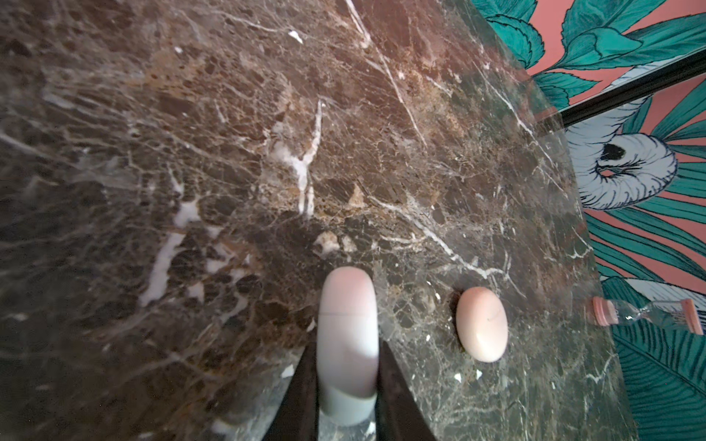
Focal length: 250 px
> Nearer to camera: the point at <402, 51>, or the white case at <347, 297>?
The white case at <347, 297>.
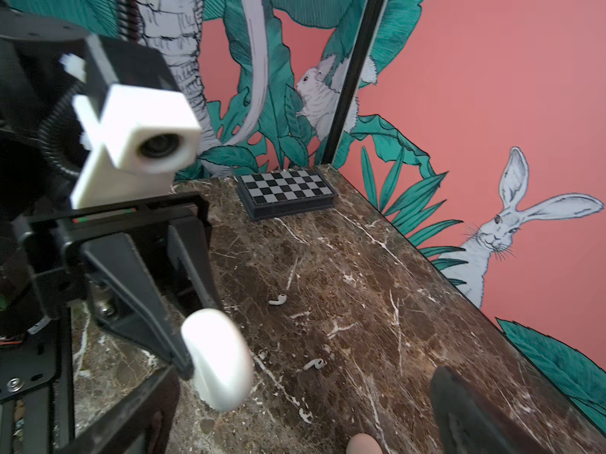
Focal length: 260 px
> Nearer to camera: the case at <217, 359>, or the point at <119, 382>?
The case at <217, 359>.
